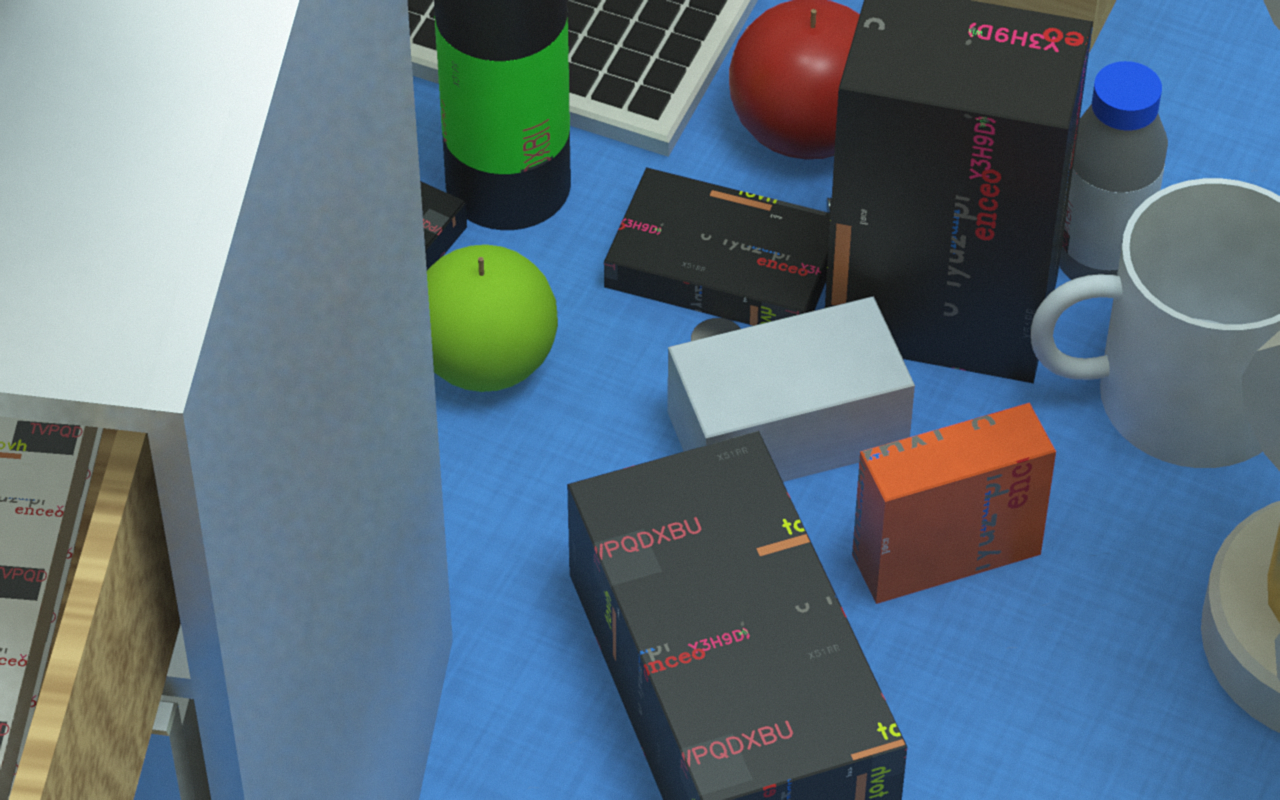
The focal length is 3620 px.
larger camera distance point column 171, row 547 or point column 1223, row 502: Point column 1223, row 502
distance from camera to the box at column 719, row 250: 167 cm
closer one (point column 1275, row 348, point column 1160, row 225): Point column 1275, row 348
point column 818, row 459 depth estimate: 161 cm
